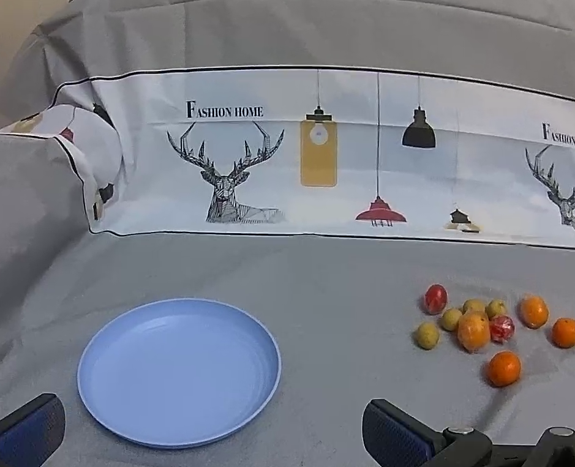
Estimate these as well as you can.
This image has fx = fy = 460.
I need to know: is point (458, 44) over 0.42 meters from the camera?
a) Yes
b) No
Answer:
a
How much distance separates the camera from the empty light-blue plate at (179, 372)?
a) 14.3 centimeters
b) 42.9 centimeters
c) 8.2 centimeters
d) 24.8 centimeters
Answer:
b
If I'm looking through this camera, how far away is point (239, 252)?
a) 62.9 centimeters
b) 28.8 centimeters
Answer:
a
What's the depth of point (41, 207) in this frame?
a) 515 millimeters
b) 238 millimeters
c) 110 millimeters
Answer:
a
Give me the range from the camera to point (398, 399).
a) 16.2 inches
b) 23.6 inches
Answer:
a
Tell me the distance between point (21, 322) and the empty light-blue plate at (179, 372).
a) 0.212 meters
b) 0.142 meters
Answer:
a
